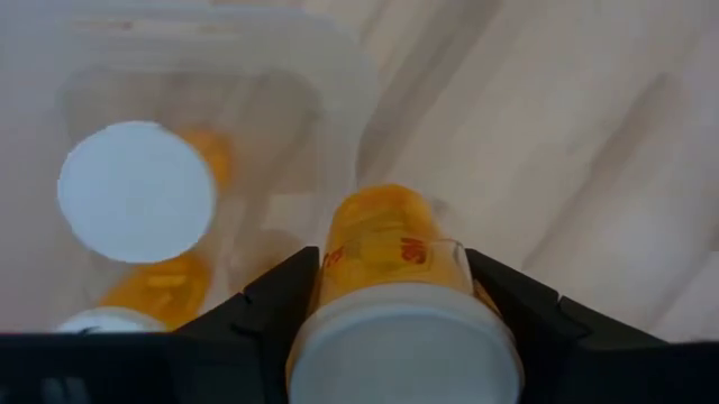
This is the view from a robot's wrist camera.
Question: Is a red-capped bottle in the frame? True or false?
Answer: False.

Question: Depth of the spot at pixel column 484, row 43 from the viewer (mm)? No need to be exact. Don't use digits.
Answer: One hundred seventy-seven millimetres.

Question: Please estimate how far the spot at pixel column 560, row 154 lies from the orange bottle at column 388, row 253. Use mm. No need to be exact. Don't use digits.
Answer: One hundred seventy-five millimetres.

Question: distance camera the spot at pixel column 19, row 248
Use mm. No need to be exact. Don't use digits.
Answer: One hundred fifty-three millimetres.

